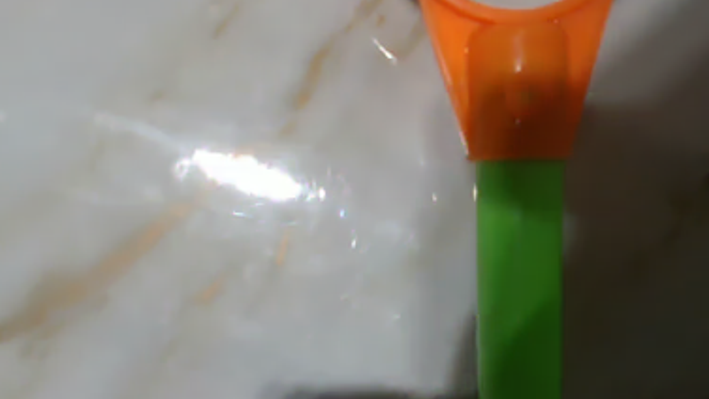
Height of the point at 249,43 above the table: 0.000 m
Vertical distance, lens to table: 0.240 m
